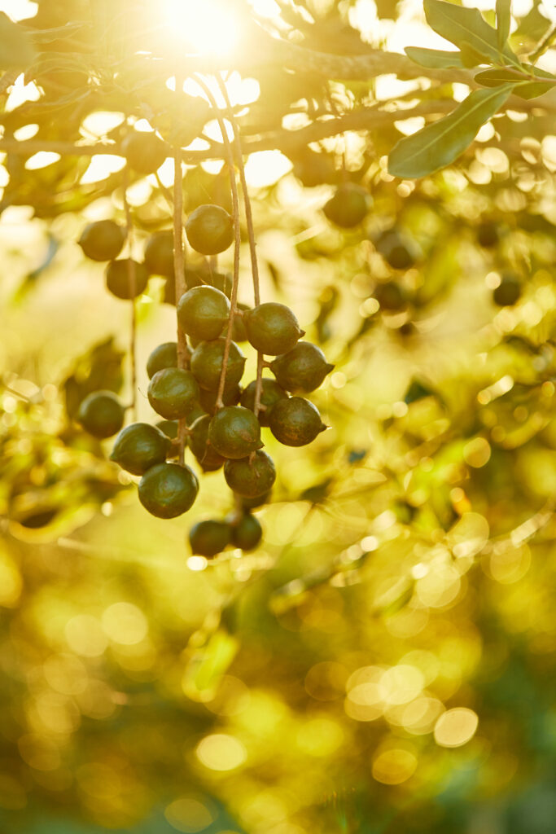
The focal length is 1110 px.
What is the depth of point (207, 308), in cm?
58.3
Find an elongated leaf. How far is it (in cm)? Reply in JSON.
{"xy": [445, 136], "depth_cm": 58.6}
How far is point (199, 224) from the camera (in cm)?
61.7
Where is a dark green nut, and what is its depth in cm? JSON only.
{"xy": [301, 368], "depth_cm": 62.2}
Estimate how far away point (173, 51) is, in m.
0.59
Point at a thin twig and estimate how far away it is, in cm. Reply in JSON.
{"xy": [249, 233], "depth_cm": 58.5}
